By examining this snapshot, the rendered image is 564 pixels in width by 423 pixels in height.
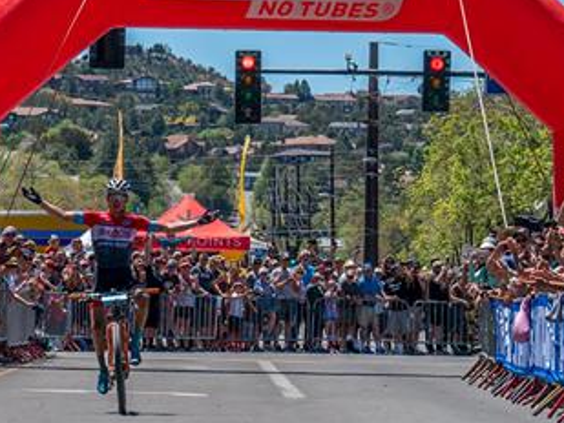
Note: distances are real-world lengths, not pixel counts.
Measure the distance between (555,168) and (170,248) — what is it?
2641 cm

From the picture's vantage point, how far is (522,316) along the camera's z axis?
26520 mm

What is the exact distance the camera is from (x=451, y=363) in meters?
43.4

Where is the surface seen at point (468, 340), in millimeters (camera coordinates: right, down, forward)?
(3996, 2767, 51959)

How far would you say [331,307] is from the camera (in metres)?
52.4

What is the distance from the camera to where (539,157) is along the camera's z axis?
250ft

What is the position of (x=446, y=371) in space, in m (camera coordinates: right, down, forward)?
(2.62, 2.55, 38.53)

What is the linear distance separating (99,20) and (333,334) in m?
20.3

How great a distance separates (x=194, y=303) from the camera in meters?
51.7

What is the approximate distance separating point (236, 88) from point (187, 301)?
590cm

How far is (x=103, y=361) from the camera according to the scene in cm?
2225

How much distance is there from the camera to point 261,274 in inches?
2088

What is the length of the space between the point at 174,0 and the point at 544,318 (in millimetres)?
9571

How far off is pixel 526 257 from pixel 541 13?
5.53 metres

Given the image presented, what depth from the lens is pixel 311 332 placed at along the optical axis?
172 ft

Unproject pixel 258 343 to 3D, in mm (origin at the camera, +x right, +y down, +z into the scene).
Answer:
(-514, 2873, 52336)

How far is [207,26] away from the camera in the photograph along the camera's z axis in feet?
110

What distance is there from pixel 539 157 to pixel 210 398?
171 feet
